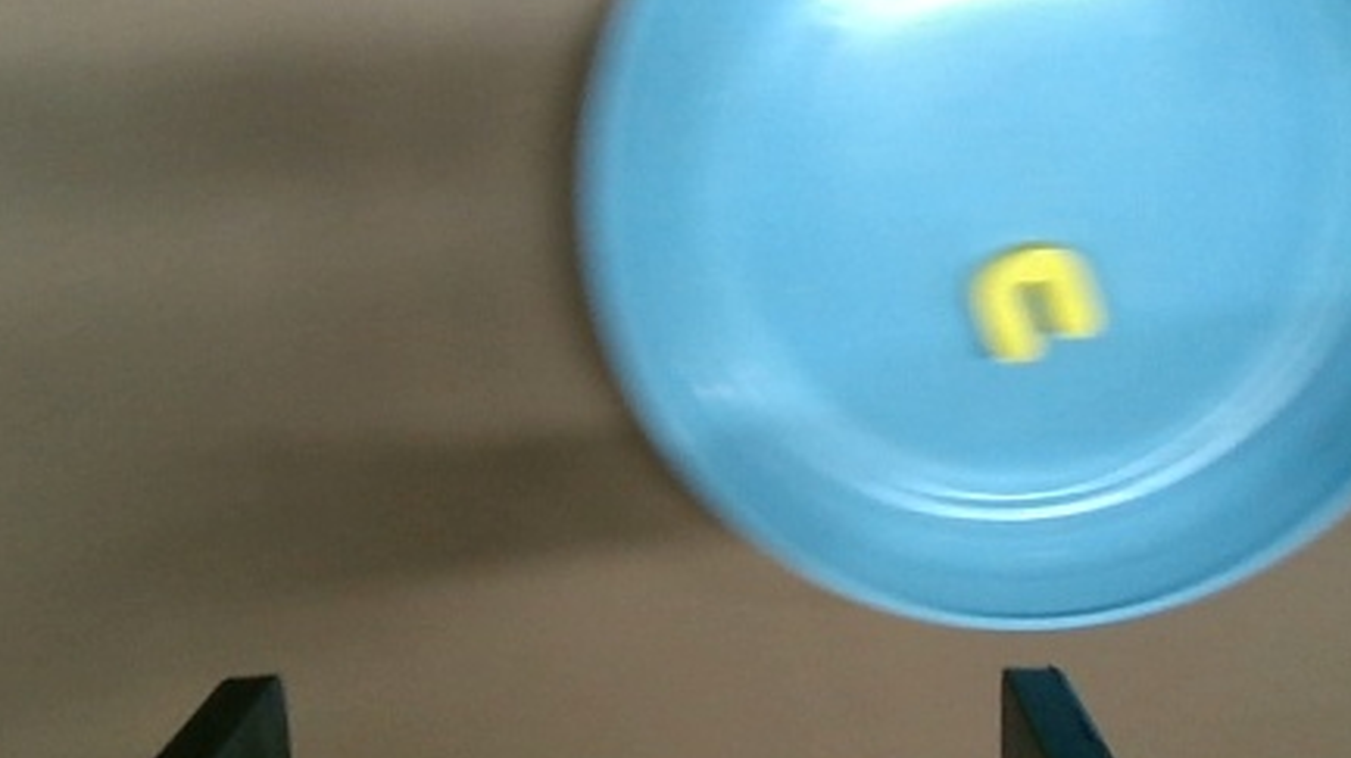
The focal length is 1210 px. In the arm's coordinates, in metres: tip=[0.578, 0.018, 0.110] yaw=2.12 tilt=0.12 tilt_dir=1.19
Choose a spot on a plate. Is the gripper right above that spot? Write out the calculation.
Plate: pixel (1190, 120)
Where the gripper would land: (639, 406)
Error right in the picture ≈ 0.124 m
Error up in the picture ≈ 0.064 m
Picture right, in the arm's axes = (cos(yaw), sin(yaw)) = (cos(2.12), sin(2.12)) = (-0.522, 0.853)
Picture up, in the arm's axes = (-sin(yaw), cos(yaw)) = (-0.853, -0.522)
Move = error right · picture right + error up · picture up = 0.124 · (-0.522, 0.853) + 0.064 · (-0.853, -0.522) = (-0.119, 0.072) m
Goal = tip + move = (0.578, 0.018) + (-0.119, 0.072) = (0.459, 0.090) m
Length of the move = √((-0.119)² + 0.072²) = 0.139 m
Lined up (within 0.02 m)? 0.139 ≥ 0.02, so no
